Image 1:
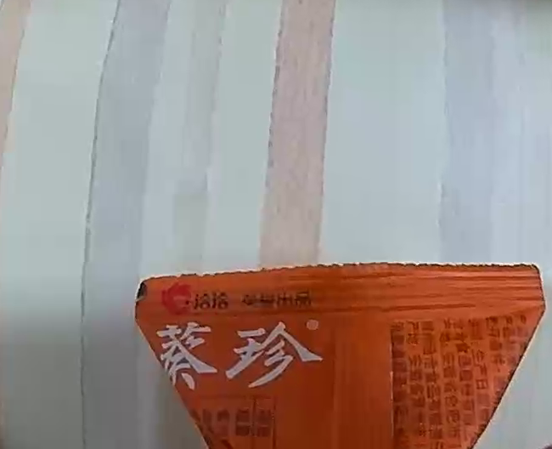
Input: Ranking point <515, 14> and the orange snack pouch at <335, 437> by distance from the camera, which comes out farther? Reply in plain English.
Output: It's point <515, 14>.
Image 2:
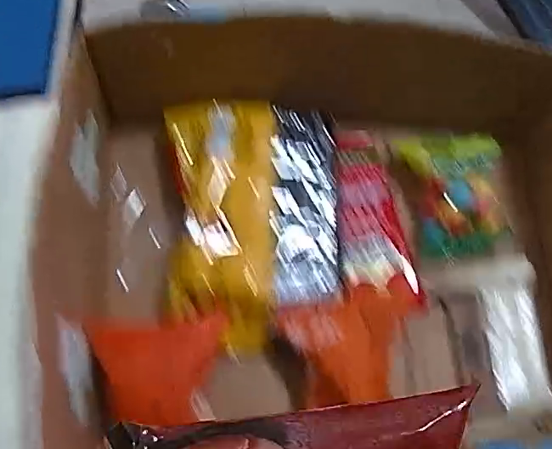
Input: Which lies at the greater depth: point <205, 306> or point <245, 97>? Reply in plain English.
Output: Point <245, 97>, it's more distant.
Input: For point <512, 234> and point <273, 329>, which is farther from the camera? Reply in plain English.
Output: Point <512, 234>, it's more distant.
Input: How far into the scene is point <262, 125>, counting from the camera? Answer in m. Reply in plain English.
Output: 0.334 m or so.
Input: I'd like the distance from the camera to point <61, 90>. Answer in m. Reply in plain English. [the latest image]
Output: I'd estimate 0.266 m.
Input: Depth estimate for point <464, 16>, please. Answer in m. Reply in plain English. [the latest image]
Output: I'd say 1.466 m.
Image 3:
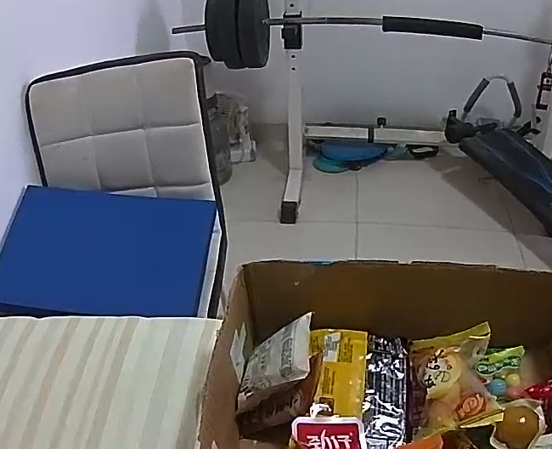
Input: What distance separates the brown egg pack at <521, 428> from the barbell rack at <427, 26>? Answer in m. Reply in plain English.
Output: Around 1.539 m, point to point.
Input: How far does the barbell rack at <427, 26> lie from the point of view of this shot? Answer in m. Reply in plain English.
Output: Looks like 1.629 m.
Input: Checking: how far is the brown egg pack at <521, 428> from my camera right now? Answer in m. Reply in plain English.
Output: It's roughly 0.379 m from the lens.
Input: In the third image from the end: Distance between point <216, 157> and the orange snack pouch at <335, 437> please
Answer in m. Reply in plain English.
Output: roughly 0.071 m
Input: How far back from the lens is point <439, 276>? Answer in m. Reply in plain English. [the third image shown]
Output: Estimated at 0.465 m.
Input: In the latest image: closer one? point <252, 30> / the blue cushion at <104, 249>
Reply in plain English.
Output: The blue cushion at <104, 249> is nearer.
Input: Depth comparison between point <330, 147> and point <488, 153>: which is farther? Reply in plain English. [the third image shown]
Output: Point <330, 147> is deeper.
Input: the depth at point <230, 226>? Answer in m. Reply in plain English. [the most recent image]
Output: I'd say 1.920 m.
